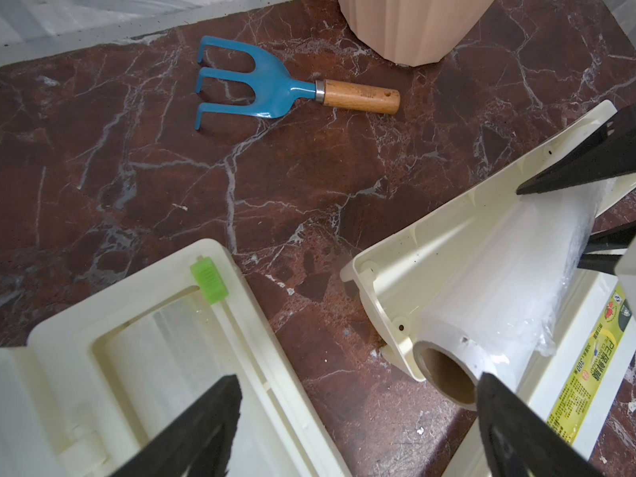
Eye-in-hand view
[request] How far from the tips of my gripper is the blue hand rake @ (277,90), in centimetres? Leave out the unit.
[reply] 24.3
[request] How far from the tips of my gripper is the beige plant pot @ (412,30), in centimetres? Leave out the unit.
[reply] 29.7
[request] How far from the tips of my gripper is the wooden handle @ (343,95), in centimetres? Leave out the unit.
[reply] 24.5
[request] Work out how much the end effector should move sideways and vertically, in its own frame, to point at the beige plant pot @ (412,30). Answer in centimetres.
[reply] right 5.5, up 13.8
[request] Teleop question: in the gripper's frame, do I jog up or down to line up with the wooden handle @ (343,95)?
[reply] up
